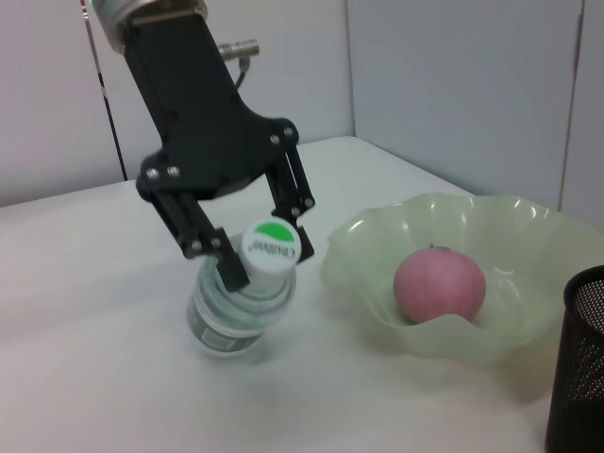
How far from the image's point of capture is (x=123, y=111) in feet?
2.624

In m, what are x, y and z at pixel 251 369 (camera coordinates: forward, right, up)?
(0.417, -0.041, -0.103)

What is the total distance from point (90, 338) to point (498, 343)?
12.58 inches

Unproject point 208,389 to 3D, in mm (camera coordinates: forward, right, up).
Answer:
(403, -70, -113)

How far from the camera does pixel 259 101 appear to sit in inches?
33.99

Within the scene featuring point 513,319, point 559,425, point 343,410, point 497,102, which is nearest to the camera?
point 559,425

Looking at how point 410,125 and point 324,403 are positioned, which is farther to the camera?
point 410,125

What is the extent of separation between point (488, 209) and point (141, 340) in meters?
0.322

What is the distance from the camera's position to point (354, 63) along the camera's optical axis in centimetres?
87.2

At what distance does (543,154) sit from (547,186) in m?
0.033

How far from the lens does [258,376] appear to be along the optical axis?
1.345ft

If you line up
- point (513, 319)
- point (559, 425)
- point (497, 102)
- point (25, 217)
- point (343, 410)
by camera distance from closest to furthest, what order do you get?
1. point (559, 425)
2. point (343, 410)
3. point (513, 319)
4. point (497, 102)
5. point (25, 217)

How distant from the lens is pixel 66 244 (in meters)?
0.636

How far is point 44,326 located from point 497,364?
0.369 metres

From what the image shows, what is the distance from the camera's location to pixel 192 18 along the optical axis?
30.7 centimetres

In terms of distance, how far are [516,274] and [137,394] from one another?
0.318 metres

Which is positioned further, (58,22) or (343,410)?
(58,22)

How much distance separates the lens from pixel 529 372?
392mm

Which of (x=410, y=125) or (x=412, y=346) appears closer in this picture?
(x=412, y=346)

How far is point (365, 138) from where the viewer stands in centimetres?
90.0

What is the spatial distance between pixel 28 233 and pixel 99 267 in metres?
0.146

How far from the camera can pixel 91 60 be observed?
2.493 feet

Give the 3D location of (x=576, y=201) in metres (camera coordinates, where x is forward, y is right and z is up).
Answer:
(0.551, 0.256, 0.025)
